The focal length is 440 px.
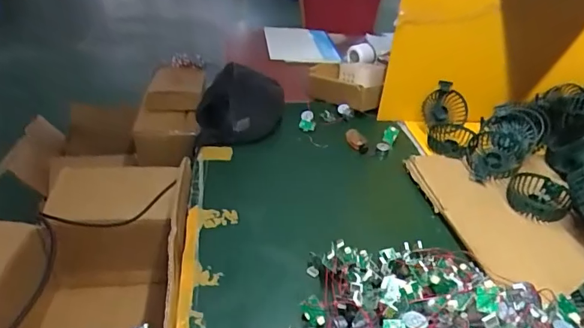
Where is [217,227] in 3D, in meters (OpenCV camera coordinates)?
(-0.101, 0.087, 0.605)

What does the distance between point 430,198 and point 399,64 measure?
1.692 feet

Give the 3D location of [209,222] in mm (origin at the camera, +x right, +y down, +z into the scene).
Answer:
(-113, 81, 608)

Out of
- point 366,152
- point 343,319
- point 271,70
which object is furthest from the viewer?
point 271,70

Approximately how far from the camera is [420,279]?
1.468ft

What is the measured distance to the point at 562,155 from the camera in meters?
0.74

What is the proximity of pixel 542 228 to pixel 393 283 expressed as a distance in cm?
32.6

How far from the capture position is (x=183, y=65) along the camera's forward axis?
1604mm

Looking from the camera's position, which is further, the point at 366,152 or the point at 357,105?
the point at 357,105

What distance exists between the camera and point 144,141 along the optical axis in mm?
1306

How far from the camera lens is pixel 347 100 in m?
0.96

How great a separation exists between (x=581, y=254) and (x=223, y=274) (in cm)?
48.8

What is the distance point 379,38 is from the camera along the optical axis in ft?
5.42

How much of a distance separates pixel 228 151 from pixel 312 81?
33.1 cm

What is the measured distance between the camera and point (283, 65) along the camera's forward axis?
1271 millimetres

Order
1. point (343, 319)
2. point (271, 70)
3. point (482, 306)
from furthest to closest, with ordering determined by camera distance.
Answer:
point (271, 70), point (343, 319), point (482, 306)

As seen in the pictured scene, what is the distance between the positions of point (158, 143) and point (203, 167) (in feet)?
1.95

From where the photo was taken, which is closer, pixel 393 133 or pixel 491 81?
pixel 393 133

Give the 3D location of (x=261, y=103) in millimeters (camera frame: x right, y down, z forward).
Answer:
(-62, -121, 890)

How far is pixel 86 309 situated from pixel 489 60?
104.9cm

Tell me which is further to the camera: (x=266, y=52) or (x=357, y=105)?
(x=266, y=52)

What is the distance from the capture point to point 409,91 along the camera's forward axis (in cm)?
119.4

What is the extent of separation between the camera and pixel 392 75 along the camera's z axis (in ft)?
3.69
